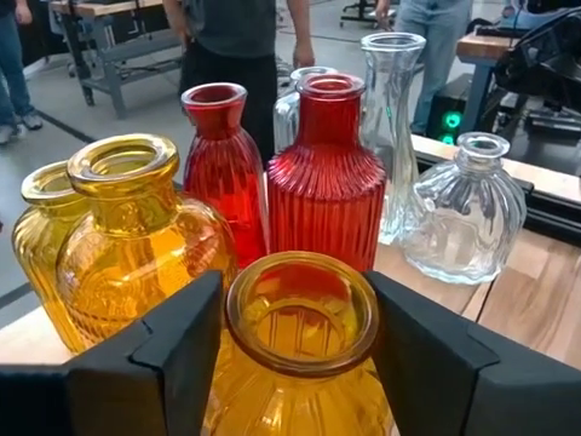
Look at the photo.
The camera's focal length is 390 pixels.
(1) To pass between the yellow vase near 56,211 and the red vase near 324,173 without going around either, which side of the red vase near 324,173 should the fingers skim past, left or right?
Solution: left
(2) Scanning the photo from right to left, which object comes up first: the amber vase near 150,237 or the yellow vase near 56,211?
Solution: the amber vase
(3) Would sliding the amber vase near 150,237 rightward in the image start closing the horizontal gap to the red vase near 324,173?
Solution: yes
